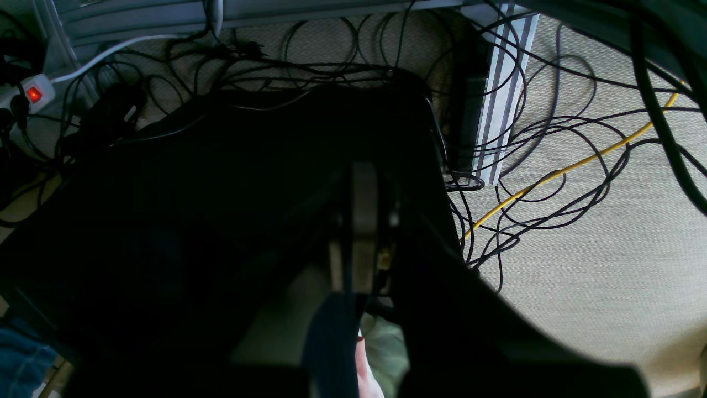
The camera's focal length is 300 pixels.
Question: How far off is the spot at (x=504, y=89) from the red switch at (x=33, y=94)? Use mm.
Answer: approx 737 mm

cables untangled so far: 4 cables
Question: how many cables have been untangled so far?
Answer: 4 cables

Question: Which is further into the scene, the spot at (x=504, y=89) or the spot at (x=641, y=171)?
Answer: The farther one is the spot at (x=641, y=171).

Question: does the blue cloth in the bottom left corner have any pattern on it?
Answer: yes, it looks checked, with darker and lighter blue lines crossing.

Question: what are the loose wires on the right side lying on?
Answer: a beige textured surface

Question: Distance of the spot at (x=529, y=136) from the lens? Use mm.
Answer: 575 mm.

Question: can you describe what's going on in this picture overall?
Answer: it's a messy tangle of mostly black wires around metal framing, spread over a pale textured surface. a big dark shape fills the middle, and part of the gripper shows blurry and dark at the bottom. there's a power strip with a glowing light on the left and bits of fabric along the lower edge.

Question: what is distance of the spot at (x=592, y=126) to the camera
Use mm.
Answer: Around 551 mm.

